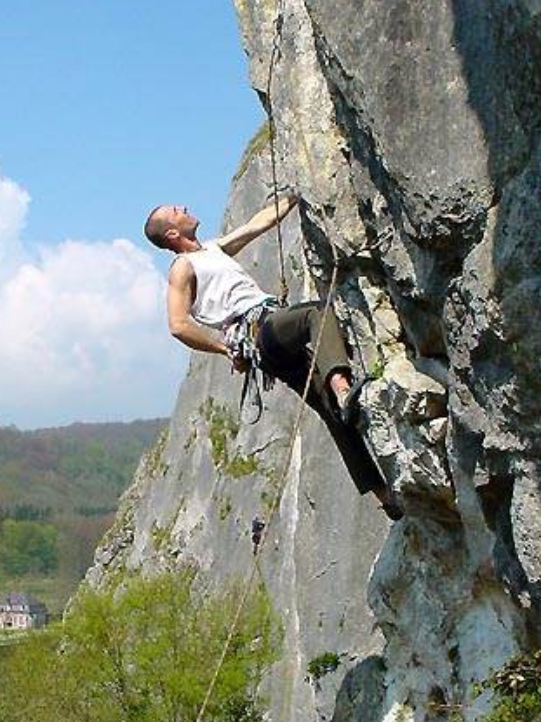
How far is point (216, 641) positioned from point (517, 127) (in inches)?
713

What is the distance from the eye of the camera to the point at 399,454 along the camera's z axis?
8.63 metres

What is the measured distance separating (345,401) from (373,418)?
0.37 metres

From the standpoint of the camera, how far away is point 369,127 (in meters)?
7.44

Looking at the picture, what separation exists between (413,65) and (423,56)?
0.08 metres

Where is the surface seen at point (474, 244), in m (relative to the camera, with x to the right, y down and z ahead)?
(1.14, -0.65, 6.89)

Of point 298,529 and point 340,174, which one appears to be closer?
point 340,174

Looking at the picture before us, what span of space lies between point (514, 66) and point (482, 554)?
3.46m

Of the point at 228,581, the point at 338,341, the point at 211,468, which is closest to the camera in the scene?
the point at 338,341

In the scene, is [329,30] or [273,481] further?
[273,481]

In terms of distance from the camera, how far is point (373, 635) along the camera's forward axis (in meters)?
15.3

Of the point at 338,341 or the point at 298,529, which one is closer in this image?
the point at 338,341

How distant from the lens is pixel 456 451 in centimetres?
777

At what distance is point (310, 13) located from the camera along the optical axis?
7992 mm

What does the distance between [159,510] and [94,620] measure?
14.2 meters

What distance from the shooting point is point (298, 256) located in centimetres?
2592

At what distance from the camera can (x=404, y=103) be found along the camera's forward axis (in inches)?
282

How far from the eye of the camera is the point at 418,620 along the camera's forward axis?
10054 mm

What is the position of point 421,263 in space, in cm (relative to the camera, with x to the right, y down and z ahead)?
(94, -60, 758)

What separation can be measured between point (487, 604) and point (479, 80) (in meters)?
3.94

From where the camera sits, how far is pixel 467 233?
6.90 metres

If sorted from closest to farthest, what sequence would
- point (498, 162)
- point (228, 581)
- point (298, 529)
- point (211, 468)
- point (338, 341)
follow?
point (498, 162), point (338, 341), point (298, 529), point (228, 581), point (211, 468)

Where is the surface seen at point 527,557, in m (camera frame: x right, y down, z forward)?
(1.39, 1.07, 6.65)
